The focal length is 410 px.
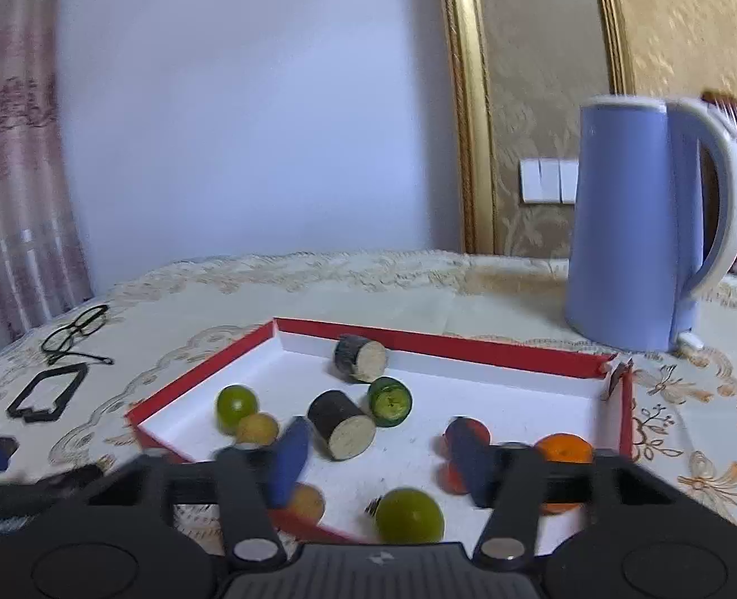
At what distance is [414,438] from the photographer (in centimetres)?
27.2

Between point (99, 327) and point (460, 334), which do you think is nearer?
point (460, 334)

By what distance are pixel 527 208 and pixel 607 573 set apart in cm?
90.6

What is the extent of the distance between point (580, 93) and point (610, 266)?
638 millimetres

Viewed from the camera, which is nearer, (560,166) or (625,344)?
(625,344)

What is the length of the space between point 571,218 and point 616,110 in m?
0.601

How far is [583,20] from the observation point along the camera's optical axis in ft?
2.262

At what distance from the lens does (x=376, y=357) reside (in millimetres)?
339

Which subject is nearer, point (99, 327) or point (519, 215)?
point (99, 327)

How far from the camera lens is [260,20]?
886 mm

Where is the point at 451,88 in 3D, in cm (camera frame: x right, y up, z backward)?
(18.8, 49.4, -88.3)

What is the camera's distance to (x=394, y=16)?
33.09 inches

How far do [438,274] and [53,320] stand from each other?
704 millimetres

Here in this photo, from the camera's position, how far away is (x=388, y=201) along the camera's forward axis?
100.4 cm

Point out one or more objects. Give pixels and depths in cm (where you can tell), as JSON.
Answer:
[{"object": "smooth lilac plastic kettle", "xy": [633, 220], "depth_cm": 30.9}, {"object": "orange fruit", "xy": [564, 450]}, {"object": "red box", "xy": [618, 400], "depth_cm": 24.3}, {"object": "glossy green tomato", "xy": [409, 514], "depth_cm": 17.5}]

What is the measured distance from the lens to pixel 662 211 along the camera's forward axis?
29.2 centimetres

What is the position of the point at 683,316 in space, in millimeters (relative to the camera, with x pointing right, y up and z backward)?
(289, -11, -309)

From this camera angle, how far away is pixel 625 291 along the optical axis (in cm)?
32.9
